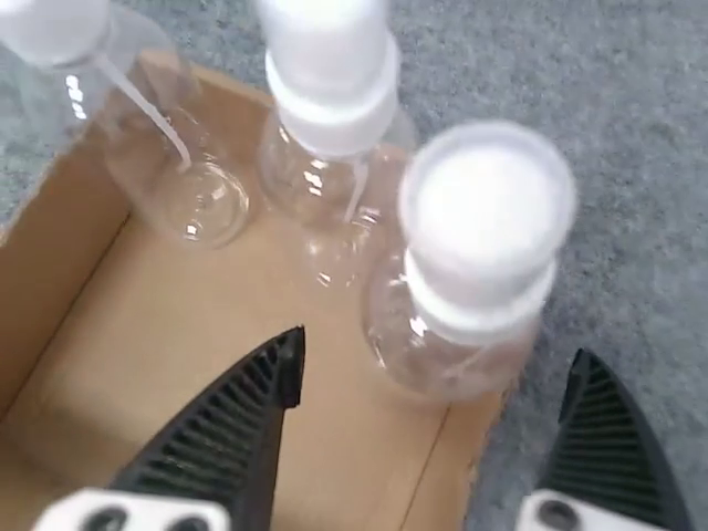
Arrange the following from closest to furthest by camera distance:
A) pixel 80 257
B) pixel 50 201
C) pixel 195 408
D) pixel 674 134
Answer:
pixel 195 408, pixel 50 201, pixel 80 257, pixel 674 134

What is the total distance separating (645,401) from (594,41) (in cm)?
17.3

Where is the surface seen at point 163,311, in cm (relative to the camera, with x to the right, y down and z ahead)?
(-8.1, 1.8, 20.0)

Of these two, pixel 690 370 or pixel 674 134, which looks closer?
pixel 690 370

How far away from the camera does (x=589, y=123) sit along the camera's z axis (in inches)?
9.19

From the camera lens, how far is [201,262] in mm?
207

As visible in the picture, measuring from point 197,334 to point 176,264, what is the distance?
3.1cm

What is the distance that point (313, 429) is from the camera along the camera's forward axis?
0.614ft

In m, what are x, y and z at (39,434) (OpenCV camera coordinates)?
(-0.121, 0.063, 0.186)

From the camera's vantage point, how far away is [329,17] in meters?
0.073

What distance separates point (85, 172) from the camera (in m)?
0.178

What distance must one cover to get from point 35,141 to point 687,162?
296 millimetres

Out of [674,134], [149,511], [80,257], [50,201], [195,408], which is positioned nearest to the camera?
[149,511]

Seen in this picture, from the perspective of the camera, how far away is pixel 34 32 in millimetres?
105

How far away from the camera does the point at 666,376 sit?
197 millimetres

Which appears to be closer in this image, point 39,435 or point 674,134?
point 39,435

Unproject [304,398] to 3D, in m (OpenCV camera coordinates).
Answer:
(-0.023, 0.051, 0.191)

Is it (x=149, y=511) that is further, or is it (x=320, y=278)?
(x=320, y=278)

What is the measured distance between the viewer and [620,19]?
25.3 centimetres

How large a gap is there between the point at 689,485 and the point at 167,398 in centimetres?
19.8

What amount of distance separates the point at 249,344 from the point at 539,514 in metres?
0.141

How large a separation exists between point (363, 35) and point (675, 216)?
0.194 m

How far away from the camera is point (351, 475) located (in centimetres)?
18.3
